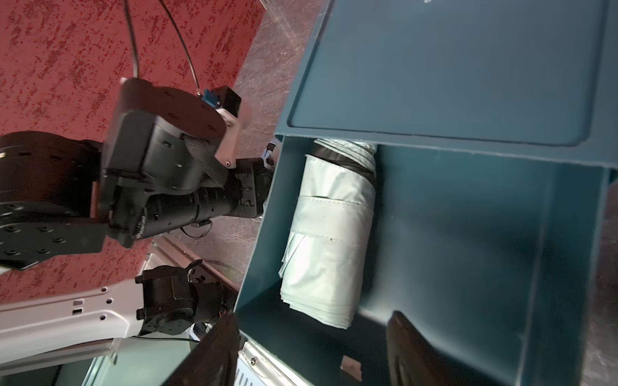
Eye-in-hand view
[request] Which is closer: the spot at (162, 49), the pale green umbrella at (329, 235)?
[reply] the pale green umbrella at (329, 235)
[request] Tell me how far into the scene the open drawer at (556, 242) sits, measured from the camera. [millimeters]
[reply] about 129 mm
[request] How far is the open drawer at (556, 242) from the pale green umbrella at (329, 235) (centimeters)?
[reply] about 13.2 cm
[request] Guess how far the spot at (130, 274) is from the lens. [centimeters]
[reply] about 61.2 cm
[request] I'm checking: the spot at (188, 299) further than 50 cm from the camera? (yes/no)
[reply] no
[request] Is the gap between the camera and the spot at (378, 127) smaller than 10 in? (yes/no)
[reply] yes
